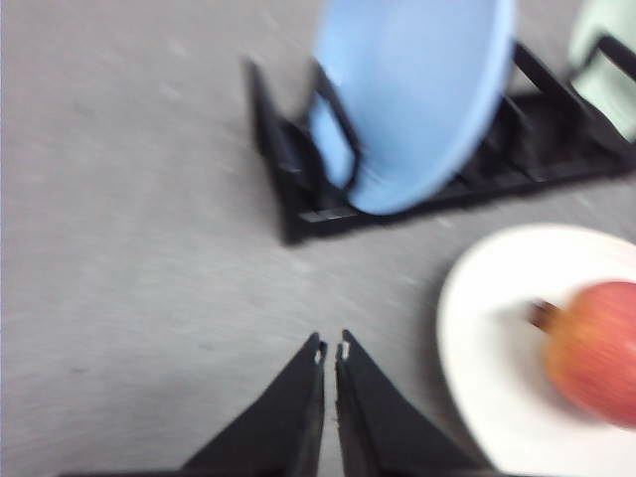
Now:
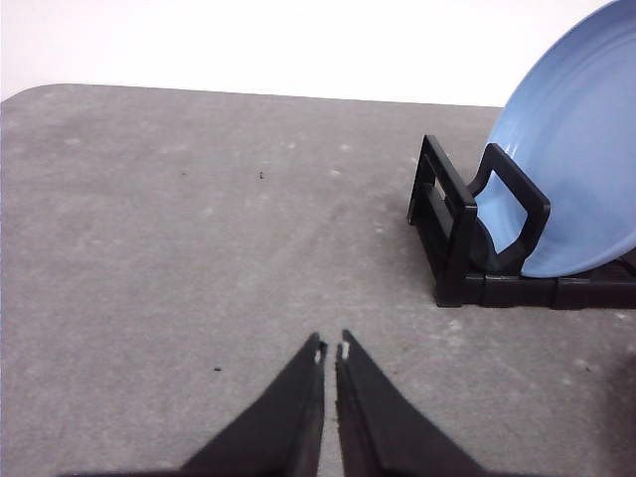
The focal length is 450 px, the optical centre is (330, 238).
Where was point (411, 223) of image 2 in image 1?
[261, 153]
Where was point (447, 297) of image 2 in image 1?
[293, 242]
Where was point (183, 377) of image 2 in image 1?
[47, 388]
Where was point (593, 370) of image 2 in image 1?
[417, 286]
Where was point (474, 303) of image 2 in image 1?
[317, 238]
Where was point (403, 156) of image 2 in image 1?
[247, 55]
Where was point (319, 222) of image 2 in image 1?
[161, 168]
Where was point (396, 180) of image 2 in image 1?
[240, 93]
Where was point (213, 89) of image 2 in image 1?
out of view
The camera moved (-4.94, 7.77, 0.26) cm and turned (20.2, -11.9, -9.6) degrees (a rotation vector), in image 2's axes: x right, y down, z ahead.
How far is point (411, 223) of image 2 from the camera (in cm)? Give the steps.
Same point in image 1: (261, 153)
Lens distortion: small
Without the rotation = (261, 153) rotated by (-20.2, 11.9, 9.6) degrees = (357, 311)
Disparity in y = 311 - 223 = 88 px
Pixels from centre = 311 - 238 = 73 px
Depth = (focal length * move down - pixels from centre * move ahead) / disparity = (450 * 7.77 - 73 * 0.26) / 88 = (3496.5 - 18.98) / 88 = 3477.52 / 88 = 39.5 cm
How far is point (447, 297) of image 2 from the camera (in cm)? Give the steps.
Same point in image 1: (293, 242)
Lens distortion: small
Without the rotation = (293, 242) rotated by (-20.2, 11.9, 9.6) degrees = (374, 410)
Disparity in y = 410 - 297 = 113 px
Pixels from centre = 410 - 238 = 172 px
Depth = (focal length * move down - pixels from centre * move ahead) / disparity = (450 * 7.77 - 172 * 0.26) / 113 = (3496.5 - 44.72) / 113 = 3451.78 / 113 = 30.5 cm
